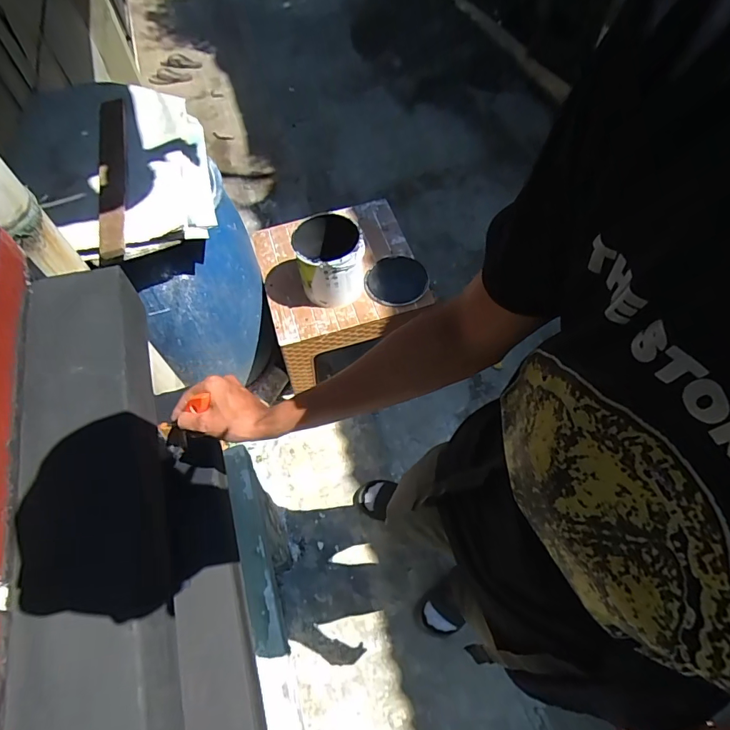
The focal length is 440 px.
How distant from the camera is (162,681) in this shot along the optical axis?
32.7 centimetres

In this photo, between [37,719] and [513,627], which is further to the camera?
[513,627]

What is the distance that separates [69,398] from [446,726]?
49.64 inches

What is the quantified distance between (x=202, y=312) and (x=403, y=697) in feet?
3.697

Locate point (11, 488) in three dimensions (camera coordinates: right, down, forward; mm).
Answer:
(-281, 99, 354)

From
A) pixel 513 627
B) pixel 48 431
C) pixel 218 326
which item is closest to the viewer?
pixel 48 431

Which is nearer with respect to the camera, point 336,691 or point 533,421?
point 533,421

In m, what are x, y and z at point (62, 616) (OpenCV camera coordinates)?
(-0.217, 0.180, 0.319)

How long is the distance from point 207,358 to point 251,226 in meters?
1.077

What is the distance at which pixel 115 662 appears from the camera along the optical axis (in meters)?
0.310

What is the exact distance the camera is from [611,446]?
255mm

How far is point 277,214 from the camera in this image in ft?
7.504

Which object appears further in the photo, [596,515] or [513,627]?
[513,627]

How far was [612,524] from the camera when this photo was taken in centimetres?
26.7

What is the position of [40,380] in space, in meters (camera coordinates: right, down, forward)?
(-0.305, 0.014, 0.418)

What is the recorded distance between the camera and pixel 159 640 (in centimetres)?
34.3

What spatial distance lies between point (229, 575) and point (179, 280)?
2.173 feet

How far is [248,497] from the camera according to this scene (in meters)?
0.913

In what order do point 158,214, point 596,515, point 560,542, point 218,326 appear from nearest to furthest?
point 596,515
point 560,542
point 158,214
point 218,326

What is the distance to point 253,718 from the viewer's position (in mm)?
546

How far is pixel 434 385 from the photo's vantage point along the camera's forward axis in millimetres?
462

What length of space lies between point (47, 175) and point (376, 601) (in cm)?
133.8

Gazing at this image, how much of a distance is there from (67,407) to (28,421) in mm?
35
